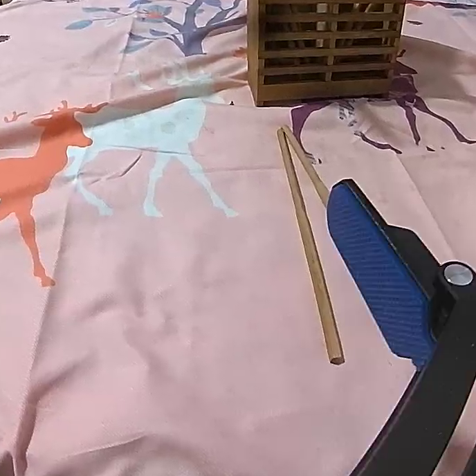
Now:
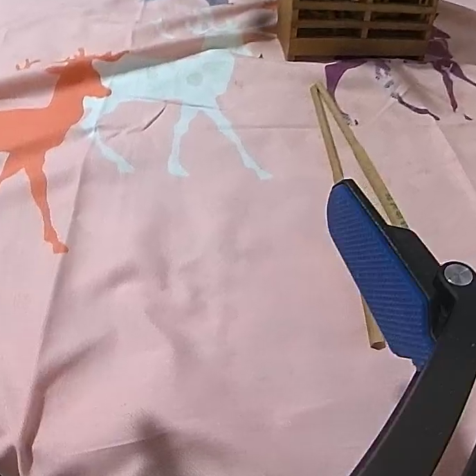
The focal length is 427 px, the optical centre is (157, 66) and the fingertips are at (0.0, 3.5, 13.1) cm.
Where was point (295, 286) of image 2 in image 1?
[260, 310]
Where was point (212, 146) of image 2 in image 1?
[184, 189]
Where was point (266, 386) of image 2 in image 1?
[234, 397]
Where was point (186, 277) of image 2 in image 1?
[160, 305]
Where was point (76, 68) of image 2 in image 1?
[60, 119]
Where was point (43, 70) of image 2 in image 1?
[29, 122]
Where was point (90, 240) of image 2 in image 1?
[74, 274]
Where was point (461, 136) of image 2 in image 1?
[421, 167]
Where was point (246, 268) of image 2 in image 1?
[215, 295]
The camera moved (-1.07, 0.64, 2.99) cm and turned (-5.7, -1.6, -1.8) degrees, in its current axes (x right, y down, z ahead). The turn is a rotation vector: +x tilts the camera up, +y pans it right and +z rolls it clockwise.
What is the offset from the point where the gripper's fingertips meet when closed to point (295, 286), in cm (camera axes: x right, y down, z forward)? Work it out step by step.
In image 1: (260, 310)
Lens distortion: too large to triangulate
Depth ≈ 18.5 cm
Right of the camera ≈ 6.9 cm
Down from the camera ≈ 11.0 cm
Offset = (right, down, depth) - fingertips = (6.9, 11.0, 18.5) - (0.0, 3.5, 13.1) = (6.9, 7.5, 5.4) cm
Between the fingers? no
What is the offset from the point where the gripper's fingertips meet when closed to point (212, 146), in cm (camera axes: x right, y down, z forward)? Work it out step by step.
In image 1: (184, 189)
Lens distortion: small
Without the rotation = (184, 189) rotated by (5.7, 1.6, 1.8) degrees = (192, 145)
Parallax in x = 192 - 212 = -20 px
Pixels from centre = 192 - 157 = 35 px
Depth = (focal length · move right - pixels from centre · move ahead) / parallax = (427 · (-1.07) - 35 · 2.99) / (-20) = (-456.89 - 104.65) / (-20) = -561.54 / (-20) = 28.1 cm
Right of the camera = (x - centre x) · depth / focal length = (212 - 157) · 28.1 / 427 = 3.6 cm
Down from the camera = (y - centre y) · depth / focal length = (146 - 66) · 28.1 / 427 = 5.3 cm
Offset = (right, down, depth) - fingertips = (3.6, 5.3, 28.1) - (0.0, 3.5, 13.1) = (3.6, 1.8, 15.0) cm
Between the fingers? no
